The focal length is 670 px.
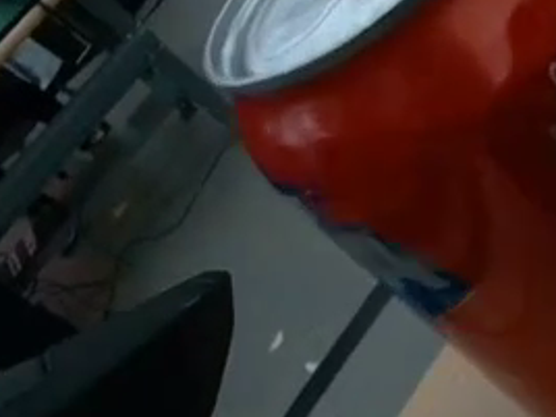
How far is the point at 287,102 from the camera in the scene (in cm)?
9.6

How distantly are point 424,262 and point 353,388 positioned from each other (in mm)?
1520

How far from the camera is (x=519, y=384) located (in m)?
0.13

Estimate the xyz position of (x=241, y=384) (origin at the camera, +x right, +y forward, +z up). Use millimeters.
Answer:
(-88, 1836, -466)

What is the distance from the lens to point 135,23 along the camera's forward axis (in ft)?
8.12

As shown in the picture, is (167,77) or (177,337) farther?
(167,77)

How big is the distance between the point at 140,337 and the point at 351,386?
5.073ft

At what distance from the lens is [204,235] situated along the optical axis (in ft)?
7.93

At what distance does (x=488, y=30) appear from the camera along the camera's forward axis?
84mm

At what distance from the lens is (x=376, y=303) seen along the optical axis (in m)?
1.66

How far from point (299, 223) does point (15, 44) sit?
3.454ft

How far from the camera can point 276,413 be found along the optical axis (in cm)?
168.7

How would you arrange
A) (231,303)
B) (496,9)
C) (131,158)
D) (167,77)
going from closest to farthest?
(496,9)
(231,303)
(167,77)
(131,158)

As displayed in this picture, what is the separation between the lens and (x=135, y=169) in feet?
10.31

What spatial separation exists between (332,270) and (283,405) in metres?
0.38

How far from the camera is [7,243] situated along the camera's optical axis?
274.3 centimetres

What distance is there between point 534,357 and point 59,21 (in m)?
2.63

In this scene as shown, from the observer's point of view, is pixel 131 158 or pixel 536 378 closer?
pixel 536 378

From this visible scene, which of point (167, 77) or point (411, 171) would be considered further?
point (167, 77)

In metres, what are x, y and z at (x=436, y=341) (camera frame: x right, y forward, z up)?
(0.353, 1.464, -0.296)

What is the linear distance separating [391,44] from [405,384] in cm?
145.4

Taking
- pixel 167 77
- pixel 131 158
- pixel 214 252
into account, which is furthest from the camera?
pixel 131 158

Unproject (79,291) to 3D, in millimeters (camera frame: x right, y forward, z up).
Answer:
(-736, 2752, -315)
